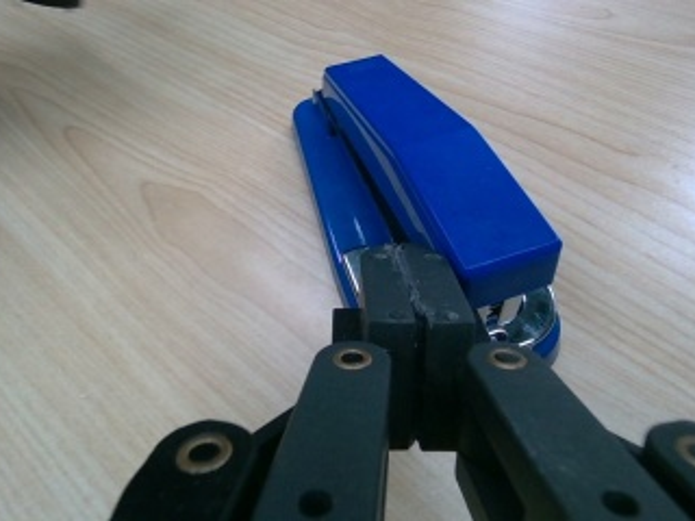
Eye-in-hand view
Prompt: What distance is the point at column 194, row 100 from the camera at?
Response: about 22.0 cm

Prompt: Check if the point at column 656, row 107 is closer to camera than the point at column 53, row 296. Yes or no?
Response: no

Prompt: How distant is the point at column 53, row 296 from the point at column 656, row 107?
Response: about 24.8 cm

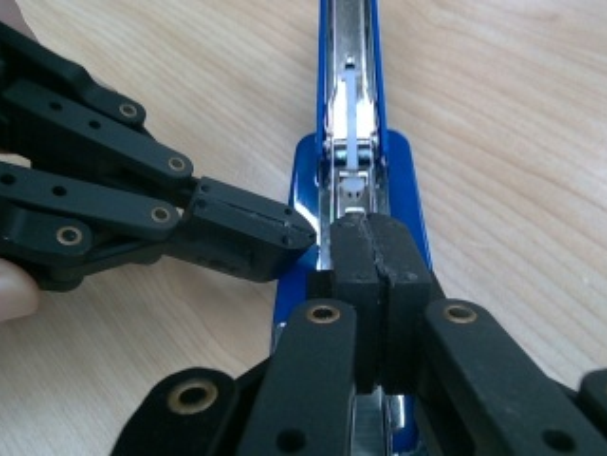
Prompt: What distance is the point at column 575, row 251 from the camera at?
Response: about 14.9 cm

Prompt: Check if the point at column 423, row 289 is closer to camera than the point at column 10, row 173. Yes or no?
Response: yes

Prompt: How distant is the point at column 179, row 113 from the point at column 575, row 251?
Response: about 18.7 cm

